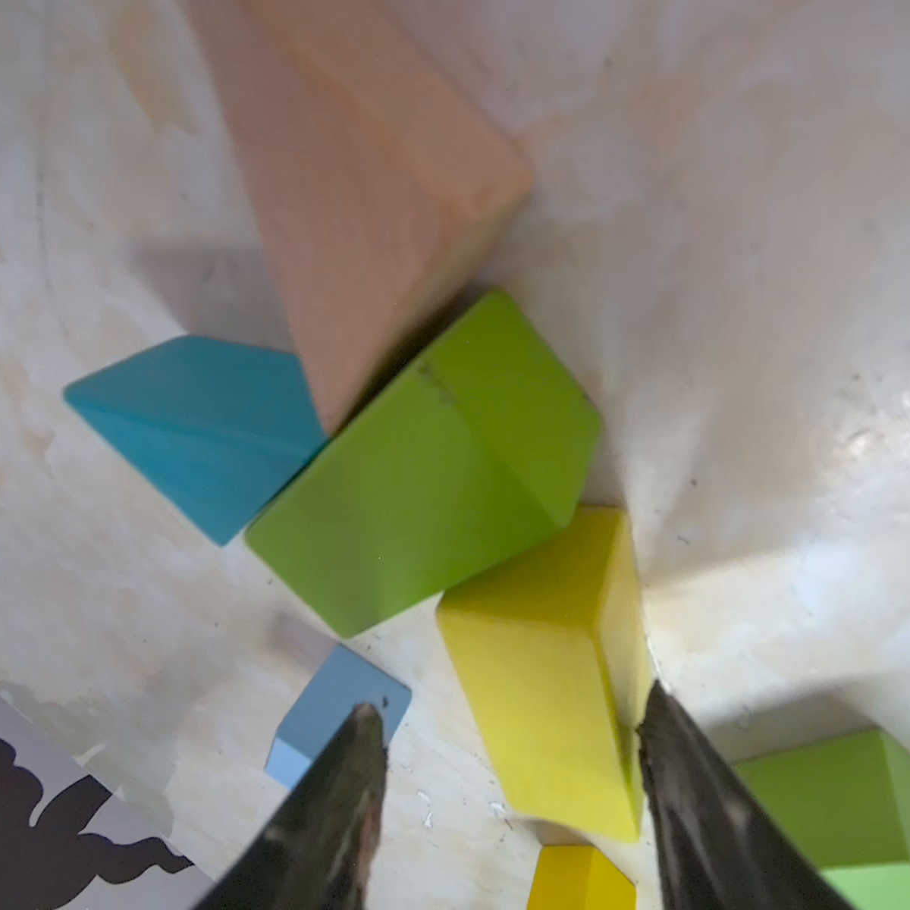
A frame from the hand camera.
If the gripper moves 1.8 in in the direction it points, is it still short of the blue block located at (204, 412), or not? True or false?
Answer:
False
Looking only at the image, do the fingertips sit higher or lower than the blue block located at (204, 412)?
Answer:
The fingertips are lower in the image.
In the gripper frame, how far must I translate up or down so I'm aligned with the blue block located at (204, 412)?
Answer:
It's 2.0 in up.
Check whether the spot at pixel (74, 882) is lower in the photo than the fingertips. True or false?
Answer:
True.
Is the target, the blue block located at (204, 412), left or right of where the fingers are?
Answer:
Left for the blue block located at (204, 412).
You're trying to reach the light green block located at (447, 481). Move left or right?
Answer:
Left, that's it.
